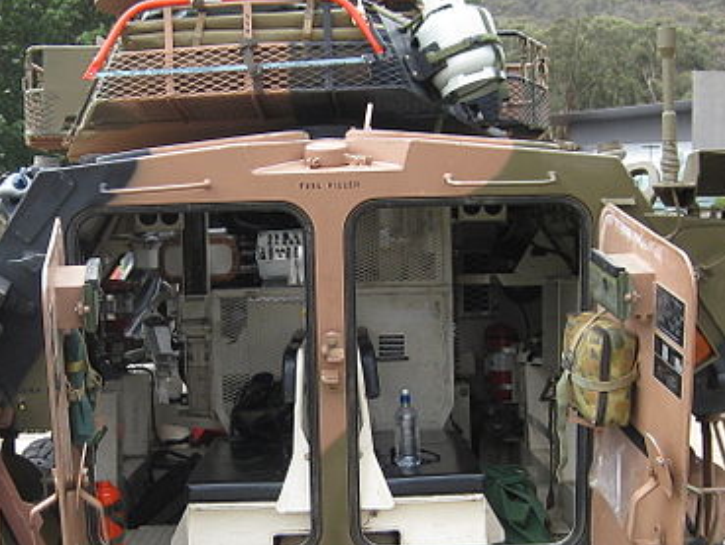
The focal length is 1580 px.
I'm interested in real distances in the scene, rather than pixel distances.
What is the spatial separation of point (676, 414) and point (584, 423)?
453 millimetres

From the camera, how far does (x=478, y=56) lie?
602 cm

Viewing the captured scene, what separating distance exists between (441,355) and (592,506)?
51.9 inches

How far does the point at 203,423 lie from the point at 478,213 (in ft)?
4.97

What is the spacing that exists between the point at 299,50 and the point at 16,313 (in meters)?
1.68

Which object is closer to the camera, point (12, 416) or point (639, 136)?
point (12, 416)

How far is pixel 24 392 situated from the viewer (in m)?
4.82

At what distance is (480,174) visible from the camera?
489 centimetres

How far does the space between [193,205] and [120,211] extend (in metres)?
0.24

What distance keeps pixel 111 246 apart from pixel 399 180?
153cm

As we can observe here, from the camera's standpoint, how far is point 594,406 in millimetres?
4517

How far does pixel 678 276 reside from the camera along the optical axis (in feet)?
13.8

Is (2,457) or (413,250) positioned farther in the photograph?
(413,250)

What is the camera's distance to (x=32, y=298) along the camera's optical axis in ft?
15.6

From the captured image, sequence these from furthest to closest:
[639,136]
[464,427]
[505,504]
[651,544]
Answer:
[639,136]
[464,427]
[505,504]
[651,544]

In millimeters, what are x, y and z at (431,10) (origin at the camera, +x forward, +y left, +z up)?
(6263, -265, 1013)

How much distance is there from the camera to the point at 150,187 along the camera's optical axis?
4846 millimetres

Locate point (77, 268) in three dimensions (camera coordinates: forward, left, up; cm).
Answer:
(446, 81, 1)

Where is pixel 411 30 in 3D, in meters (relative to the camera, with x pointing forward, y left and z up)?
(6.39, -0.19, 0.96)

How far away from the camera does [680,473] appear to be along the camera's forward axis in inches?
167

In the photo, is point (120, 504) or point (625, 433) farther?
point (120, 504)

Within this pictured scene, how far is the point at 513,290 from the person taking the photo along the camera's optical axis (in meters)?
6.86

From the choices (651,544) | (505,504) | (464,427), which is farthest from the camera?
(464,427)
